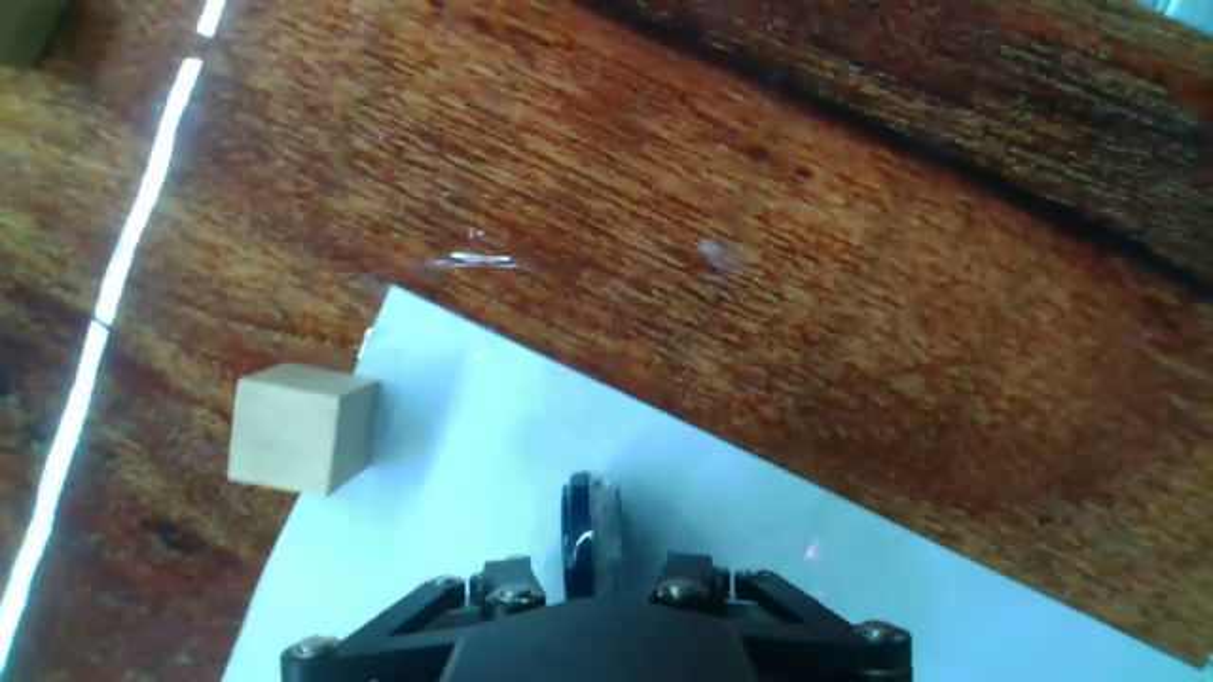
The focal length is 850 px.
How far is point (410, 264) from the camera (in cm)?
26.6
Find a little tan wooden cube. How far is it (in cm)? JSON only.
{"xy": [306, 406], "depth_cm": 24.2}
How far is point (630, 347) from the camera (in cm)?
26.1
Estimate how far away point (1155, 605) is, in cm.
25.2
